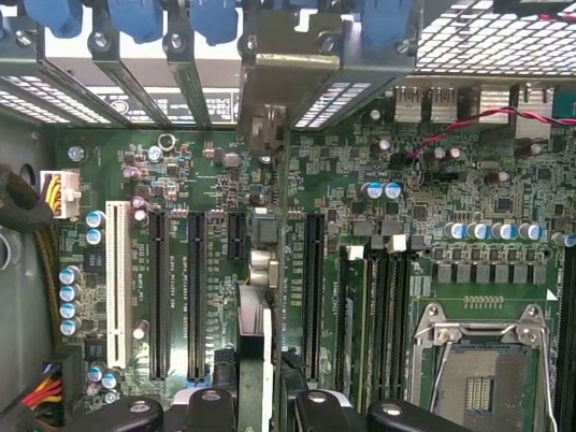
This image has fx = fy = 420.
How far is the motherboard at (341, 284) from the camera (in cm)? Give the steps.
Physical span ≈ 26.9 cm
Edges: (66, 273), (561, 293)
Apparent span = √((561 - 66)² + (293 - 273)²) = 495 px
Depth = focal length × physical span / apparent span = 420 × 26.9 / 495 = 22.8 cm
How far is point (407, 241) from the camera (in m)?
0.21
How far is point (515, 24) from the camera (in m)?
0.13
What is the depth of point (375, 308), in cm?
22.8
